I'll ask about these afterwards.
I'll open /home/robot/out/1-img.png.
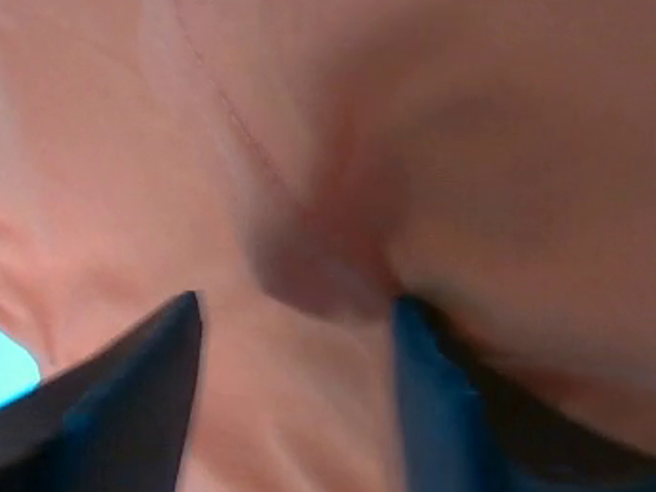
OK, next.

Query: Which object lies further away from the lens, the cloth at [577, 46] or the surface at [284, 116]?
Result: The surface at [284, 116].
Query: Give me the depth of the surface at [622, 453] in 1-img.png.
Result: Approximately 0.074 m.
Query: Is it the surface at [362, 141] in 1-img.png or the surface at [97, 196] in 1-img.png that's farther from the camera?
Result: The surface at [97, 196] in 1-img.png.
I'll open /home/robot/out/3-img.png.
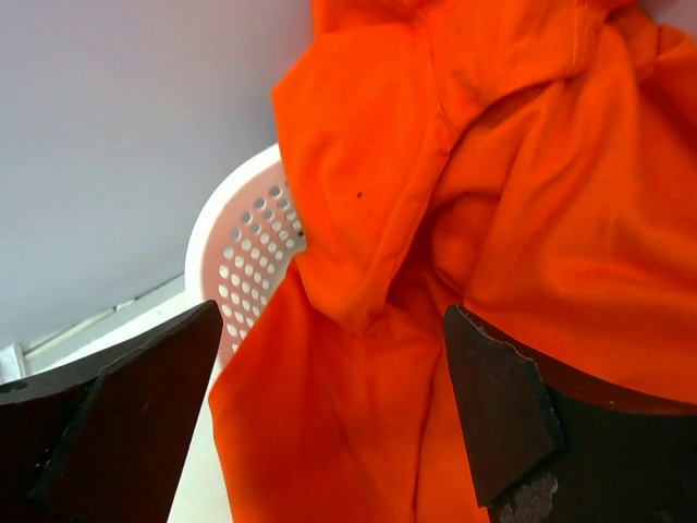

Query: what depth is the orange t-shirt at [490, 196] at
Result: Approximately 0.176 m.
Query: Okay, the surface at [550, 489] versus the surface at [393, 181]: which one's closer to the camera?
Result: The surface at [550, 489].
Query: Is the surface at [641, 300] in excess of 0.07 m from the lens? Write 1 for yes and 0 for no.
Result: 1
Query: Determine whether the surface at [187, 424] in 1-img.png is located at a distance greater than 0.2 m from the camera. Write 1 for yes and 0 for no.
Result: 0
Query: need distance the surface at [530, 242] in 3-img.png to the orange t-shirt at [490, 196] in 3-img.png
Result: Approximately 0.026 m.
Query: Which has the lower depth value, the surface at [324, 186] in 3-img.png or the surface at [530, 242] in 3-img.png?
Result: The surface at [530, 242] in 3-img.png.
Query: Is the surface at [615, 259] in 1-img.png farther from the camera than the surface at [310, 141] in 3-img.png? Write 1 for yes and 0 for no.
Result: 0
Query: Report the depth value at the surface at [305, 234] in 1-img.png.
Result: Approximately 0.153 m.
